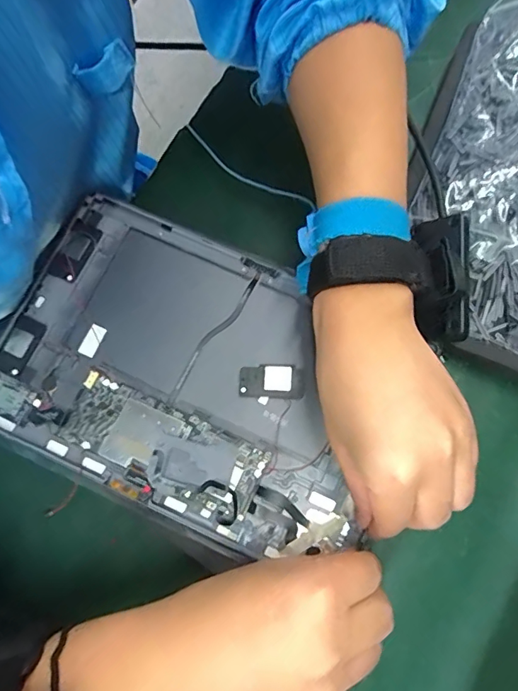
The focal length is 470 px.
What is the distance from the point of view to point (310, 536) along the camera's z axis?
26.8 centimetres

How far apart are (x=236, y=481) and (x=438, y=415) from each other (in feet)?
0.421

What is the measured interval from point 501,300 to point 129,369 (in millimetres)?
248

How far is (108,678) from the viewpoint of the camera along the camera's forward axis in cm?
18.8

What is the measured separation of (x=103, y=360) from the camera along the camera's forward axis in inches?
12.09

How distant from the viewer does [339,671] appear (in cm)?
18.6

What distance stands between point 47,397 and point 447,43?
39.5cm

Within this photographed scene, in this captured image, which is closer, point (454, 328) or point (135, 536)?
point (454, 328)

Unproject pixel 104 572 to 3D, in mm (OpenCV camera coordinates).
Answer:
(-96, 143, 297)

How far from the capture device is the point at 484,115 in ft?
1.051

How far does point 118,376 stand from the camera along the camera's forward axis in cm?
30.3

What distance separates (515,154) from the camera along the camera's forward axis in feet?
0.994

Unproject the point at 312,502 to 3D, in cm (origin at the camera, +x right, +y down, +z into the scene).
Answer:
(3.2, 9.4, 27.5)

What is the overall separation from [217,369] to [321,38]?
0.191 metres

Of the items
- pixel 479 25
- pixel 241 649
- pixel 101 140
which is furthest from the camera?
pixel 479 25

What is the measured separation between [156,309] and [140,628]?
0.185m

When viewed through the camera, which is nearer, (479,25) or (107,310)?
(107,310)

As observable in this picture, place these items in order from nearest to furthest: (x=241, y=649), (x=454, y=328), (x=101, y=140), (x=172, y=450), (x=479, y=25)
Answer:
(x=241, y=649)
(x=454, y=328)
(x=172, y=450)
(x=101, y=140)
(x=479, y=25)

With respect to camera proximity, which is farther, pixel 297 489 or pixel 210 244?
pixel 210 244

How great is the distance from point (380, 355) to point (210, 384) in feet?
0.392

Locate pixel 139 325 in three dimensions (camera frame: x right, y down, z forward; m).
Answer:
(-0.076, -0.012, 0.313)

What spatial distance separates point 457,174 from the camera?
0.314 metres

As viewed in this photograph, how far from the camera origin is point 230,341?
302 millimetres
